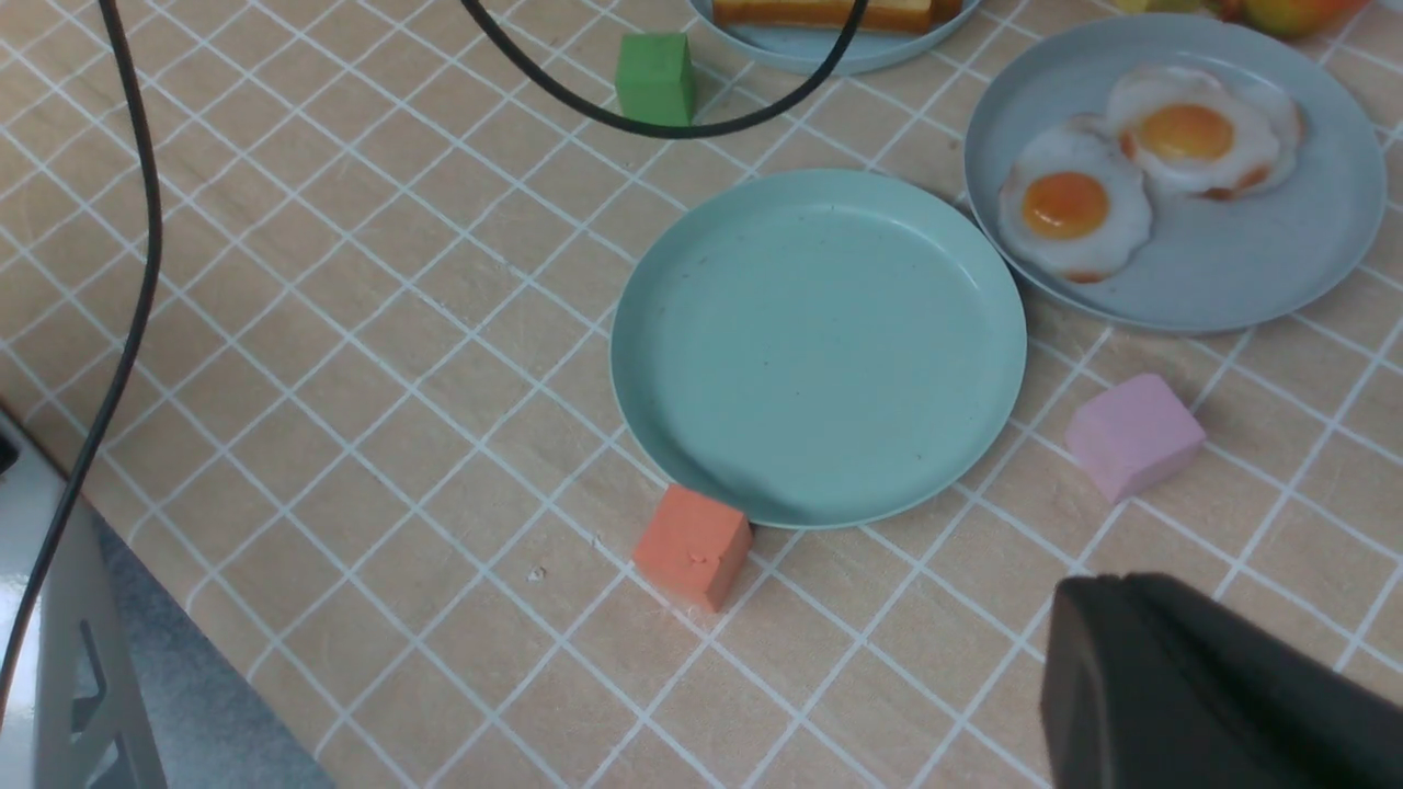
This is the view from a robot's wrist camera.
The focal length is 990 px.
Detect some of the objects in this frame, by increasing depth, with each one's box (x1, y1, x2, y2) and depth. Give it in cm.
- pink block: [1065, 374, 1206, 503]; 39.4 cm
- orange block: [632, 484, 752, 613]; 39.8 cm
- gray plate: [965, 14, 1387, 334]; 45.9 cm
- green plate: [611, 171, 1026, 529]; 46.6 cm
- fried egg: [1106, 66, 1300, 199]; 46.7 cm
- fried egg: [999, 114, 1152, 284]; 47.1 cm
- fried egg: [1235, 83, 1305, 196]; 48.0 cm
- green block: [615, 33, 696, 126]; 51.2 cm
- gray plate: [688, 0, 981, 76]; 54.7 cm

